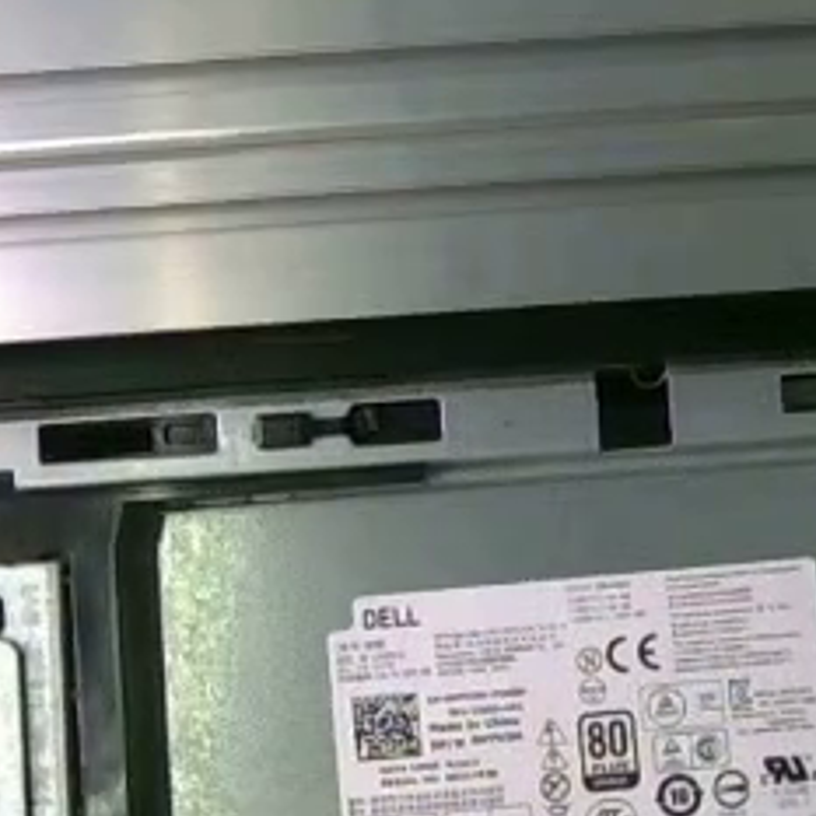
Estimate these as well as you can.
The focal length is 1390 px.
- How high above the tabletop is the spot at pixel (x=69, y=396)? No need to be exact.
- 17 centimeters
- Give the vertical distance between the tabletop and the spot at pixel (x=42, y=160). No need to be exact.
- 0 centimeters
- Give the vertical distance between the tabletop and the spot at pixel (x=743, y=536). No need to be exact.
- 16 centimeters
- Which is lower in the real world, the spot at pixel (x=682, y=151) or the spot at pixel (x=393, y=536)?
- the spot at pixel (x=682, y=151)
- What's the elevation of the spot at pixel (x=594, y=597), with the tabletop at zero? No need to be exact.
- 16 centimeters
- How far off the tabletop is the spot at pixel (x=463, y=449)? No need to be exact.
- 17 centimeters
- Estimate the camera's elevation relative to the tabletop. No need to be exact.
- 37 centimeters
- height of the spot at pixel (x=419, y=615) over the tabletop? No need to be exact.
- 16 centimeters
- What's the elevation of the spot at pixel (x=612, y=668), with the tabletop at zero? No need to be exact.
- 16 centimeters
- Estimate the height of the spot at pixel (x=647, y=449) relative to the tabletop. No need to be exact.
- 16 centimeters
